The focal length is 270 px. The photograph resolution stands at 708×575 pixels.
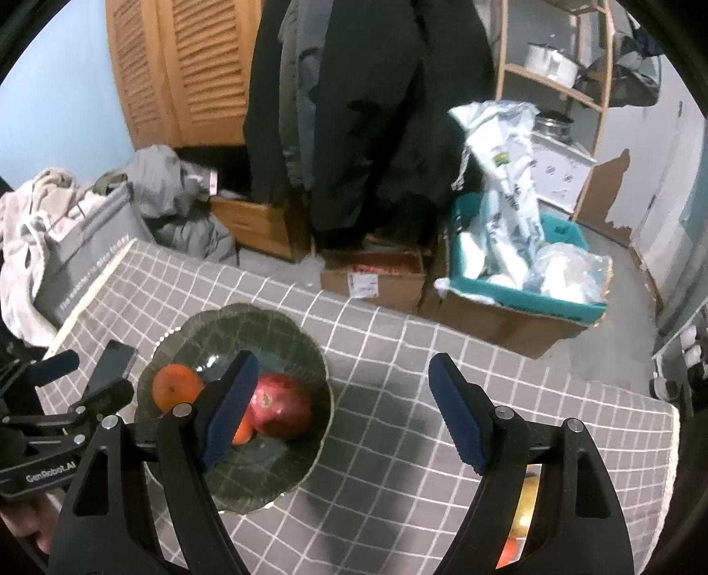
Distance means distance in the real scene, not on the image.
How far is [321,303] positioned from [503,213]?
354mm

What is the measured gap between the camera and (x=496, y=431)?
63 mm

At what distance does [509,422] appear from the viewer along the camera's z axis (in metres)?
0.063

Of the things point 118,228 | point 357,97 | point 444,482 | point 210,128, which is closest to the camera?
point 444,482

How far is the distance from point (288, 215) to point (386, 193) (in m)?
0.327

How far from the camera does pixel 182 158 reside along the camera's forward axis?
775 mm

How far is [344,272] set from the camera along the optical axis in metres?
0.686

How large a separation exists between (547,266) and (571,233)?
226mm

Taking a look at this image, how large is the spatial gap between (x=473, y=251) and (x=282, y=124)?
17.85 inches

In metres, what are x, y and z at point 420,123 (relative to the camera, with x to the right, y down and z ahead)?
(0.148, -0.309, 0.436)

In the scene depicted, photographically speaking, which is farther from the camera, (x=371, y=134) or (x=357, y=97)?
(x=371, y=134)

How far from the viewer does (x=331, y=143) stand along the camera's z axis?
41.9 cm

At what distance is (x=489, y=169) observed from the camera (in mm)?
359

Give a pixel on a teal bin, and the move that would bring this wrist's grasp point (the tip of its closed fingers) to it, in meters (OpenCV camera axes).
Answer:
(522, 297), offset (0.307, -0.018, 0.264)

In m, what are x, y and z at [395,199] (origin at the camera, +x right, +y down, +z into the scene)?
(0.116, -0.189, 0.567)

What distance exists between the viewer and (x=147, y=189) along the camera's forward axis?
1.956 feet

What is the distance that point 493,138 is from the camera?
0.337 metres

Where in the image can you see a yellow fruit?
[527, 500]

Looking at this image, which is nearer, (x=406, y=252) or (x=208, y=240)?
(x=406, y=252)
